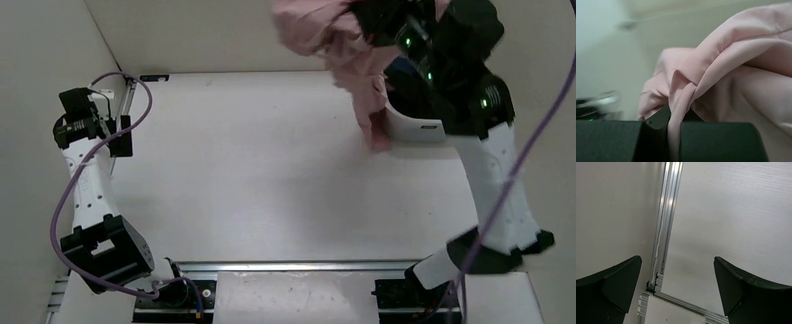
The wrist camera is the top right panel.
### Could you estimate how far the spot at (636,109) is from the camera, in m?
Roughly 0.974 m.

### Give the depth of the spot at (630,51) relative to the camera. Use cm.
Roughly 86.6 cm.

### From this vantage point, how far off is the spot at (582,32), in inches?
Roughly 25.3 in.

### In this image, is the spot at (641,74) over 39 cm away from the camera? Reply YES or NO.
YES.

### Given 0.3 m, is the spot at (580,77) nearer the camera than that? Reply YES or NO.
NO.

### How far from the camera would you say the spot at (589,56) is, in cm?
Roughly 68.3 cm.

